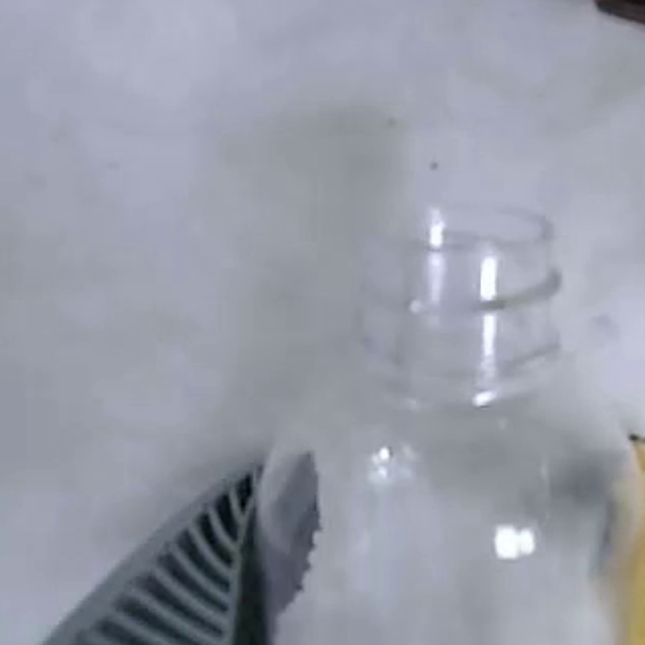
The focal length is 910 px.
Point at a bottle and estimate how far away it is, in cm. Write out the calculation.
Position in the image: (449, 495)
Endpoints: (258, 513), (641, 513)
Span in pixels = 641 - 258 = 383 px
Real span ≈ 5.6 cm
Distance = focal length · real span / span in pixels = 910 · 5.6 / 383 = 13.3 cm
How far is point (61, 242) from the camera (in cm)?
11.5
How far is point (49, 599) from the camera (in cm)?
13.3
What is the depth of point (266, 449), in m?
0.12
